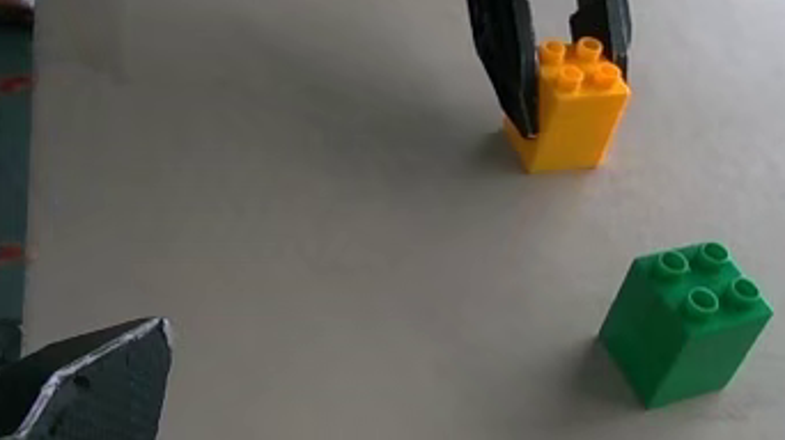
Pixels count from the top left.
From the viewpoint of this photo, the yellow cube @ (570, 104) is 0.31 m away.
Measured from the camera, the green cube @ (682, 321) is 0.24 m away.
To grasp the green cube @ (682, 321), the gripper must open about 0.05 m.
